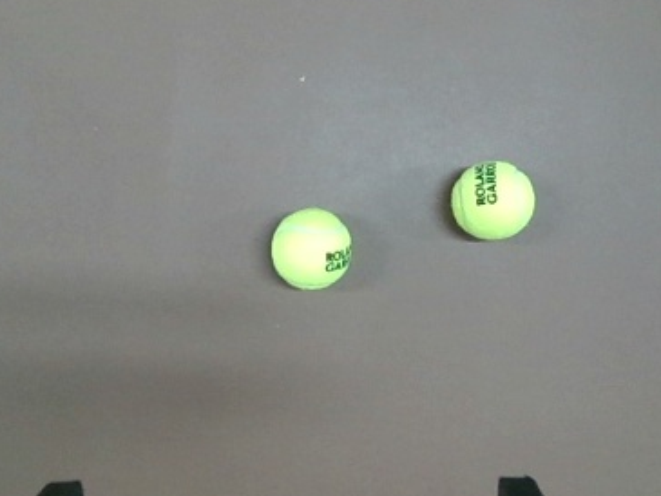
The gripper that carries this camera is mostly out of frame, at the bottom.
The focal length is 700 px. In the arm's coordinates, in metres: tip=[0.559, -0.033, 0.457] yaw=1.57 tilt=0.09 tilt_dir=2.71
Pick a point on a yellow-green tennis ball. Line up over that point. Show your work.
Yellow-green tennis ball: at (312, 241)
Going straight down, the gripper lands at: (301, 292)
Error right in the picture ≈ 0.010 m
Error up in the picture ≈ 0.044 m
Picture right, in the arm's axes = (cos(yaw), sin(yaw)) = (cos(1.57), sin(1.57)) = (0.001, 1.000)
Picture up, in the arm's axes = (-sin(yaw), cos(yaw)) = (-1.000, 0.001)
Move = error right × picture right + error up × picture up = 0.010 × (0.001, 1.000) + 0.044 × (-1.000, 0.001) = (-0.044, 0.010) m
New position = tip + move = (0.559, -0.033) + (-0.044, 0.010) = (0.515, -0.023) m
Length of the move = √((-0.044)² + 0.010²) = 0.045 m
Lined up already (within 0.02 m)? 0.045 ≥ 0.02, so no
